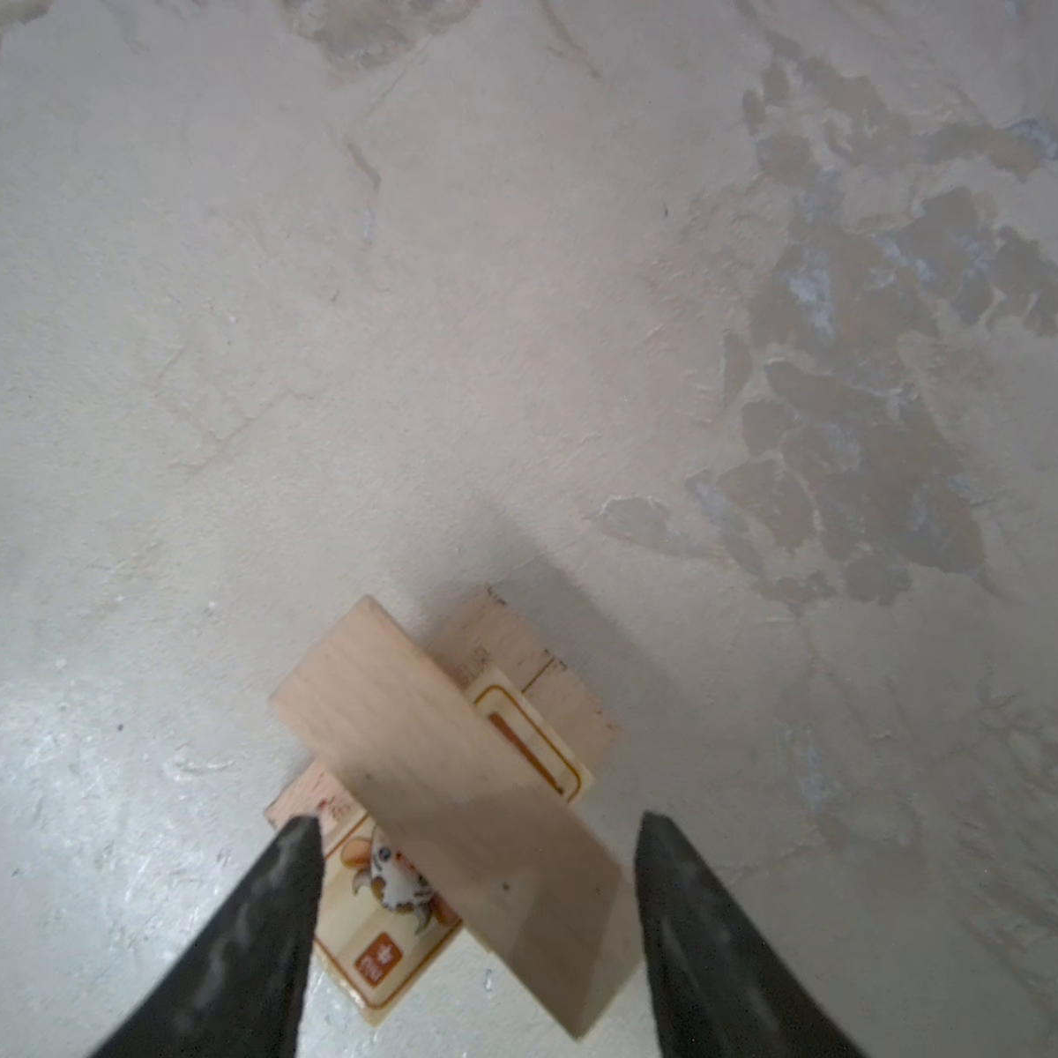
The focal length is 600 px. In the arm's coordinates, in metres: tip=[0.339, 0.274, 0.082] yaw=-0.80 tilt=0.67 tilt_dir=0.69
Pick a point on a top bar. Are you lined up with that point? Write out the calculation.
Top bar: pixel (439, 799)
Going straight down, the gripper lands at: (471, 845)
Gap right in the image: about -0.006 m
Gap up in the image: about 0.007 m
Image right, in the arm's axes = (cos(yaw), sin(yaw)) = (cos(-0.80), sin(-0.80)) = (0.697, -0.717)
Image up, in the arm's axes = (-sin(yaw), cos(yaw)) = (0.717, 0.697)
Move = gap right * image right + gap up * image up = -0.006 * (0.697, -0.717) + 0.007 * (0.717, 0.697) = (0.001, 0.009) m
New position = tip + move = (0.339, 0.274) + (0.001, 0.009) = (0.340, 0.283) m
Distance to move = sqrt(0.001^2 + 0.009^2) = 0.009 m
Lined up (within 0.02 m)? 0.009 < 0.02, so yes
